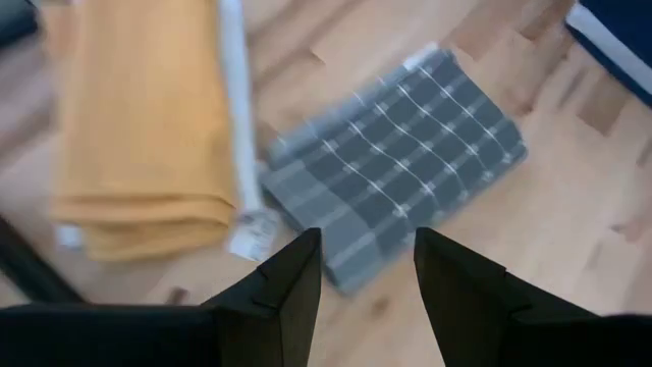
The depth of the surface at (296, 124) is 0.35 metres.
distance from the surface at (367, 262) to the surface at (541, 129) is roughly 0.27 metres
The distance from the camera to the surface at (541, 129) is 0.38 metres.
The camera depth at the surface at (617, 272) is 0.34 metres.
The range from the camera to the surface at (292, 294) is 0.07 metres.
In this image, the depth of the surface at (202, 215) is roughly 0.24 metres.
The distance between the camera and the surface at (350, 255) comes out to 0.27 metres.
The distance between the lens and the surface at (367, 262) is 0.28 metres.
